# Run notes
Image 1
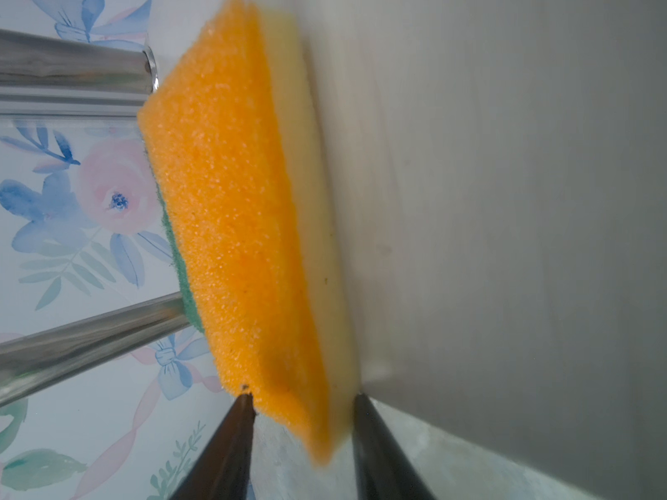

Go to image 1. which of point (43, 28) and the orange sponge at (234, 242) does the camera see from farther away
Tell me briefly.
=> Probably point (43, 28).
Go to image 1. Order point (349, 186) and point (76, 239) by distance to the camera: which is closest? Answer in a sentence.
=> That's point (349, 186).
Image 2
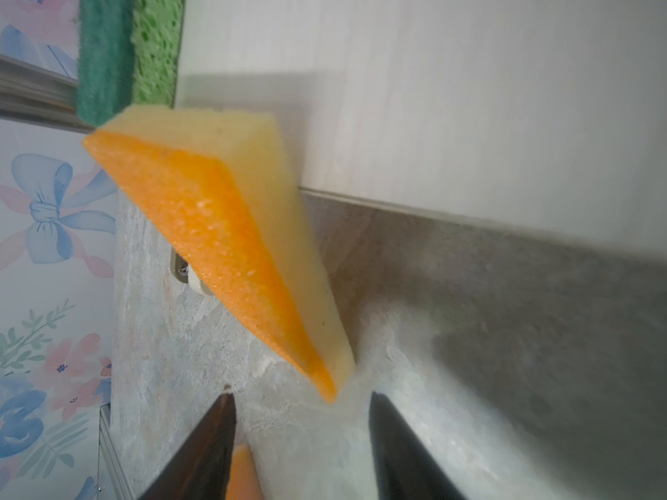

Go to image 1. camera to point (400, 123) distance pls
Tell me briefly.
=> Looks like 63 mm.
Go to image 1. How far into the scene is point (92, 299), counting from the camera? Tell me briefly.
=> 388 mm or so.
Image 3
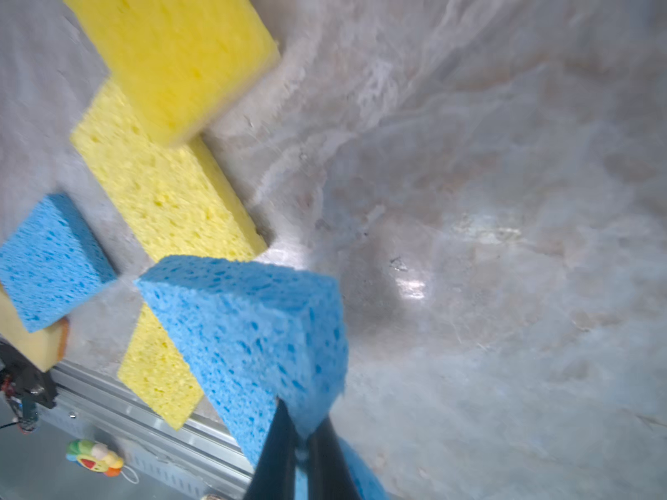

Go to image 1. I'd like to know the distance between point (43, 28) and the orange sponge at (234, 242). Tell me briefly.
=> Roughly 404 mm in a straight line.
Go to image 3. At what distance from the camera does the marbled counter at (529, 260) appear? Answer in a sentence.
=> It's about 143 mm away.
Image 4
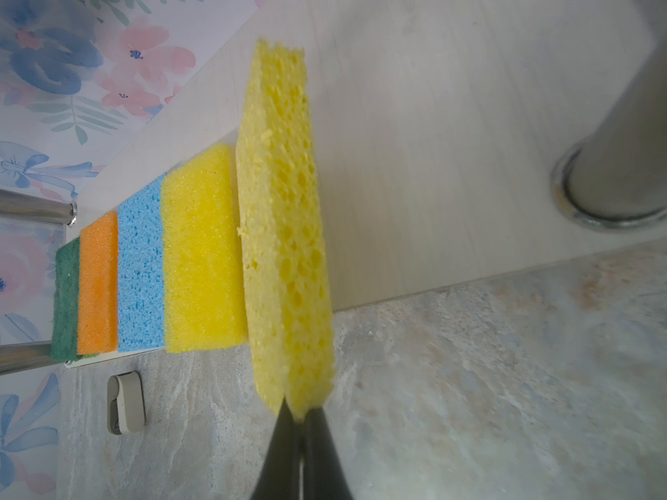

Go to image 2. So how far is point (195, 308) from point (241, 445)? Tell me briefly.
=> roughly 107 mm
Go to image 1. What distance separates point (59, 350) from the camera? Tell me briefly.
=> Roughly 145 mm from the viewpoint.
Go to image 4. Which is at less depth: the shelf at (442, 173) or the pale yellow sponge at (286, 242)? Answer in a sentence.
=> Pretty sure it's the pale yellow sponge.
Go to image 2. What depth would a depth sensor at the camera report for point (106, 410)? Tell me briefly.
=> Close to 465 mm.
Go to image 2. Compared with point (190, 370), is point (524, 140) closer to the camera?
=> yes
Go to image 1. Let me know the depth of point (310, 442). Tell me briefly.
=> Approximately 85 mm.
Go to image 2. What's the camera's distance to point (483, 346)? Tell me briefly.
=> Maybe 104 mm.
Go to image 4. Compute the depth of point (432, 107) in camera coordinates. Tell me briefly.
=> Maybe 128 mm.
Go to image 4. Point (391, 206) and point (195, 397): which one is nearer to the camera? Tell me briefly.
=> Point (391, 206), I think.
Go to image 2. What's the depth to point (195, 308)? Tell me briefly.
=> About 233 mm.
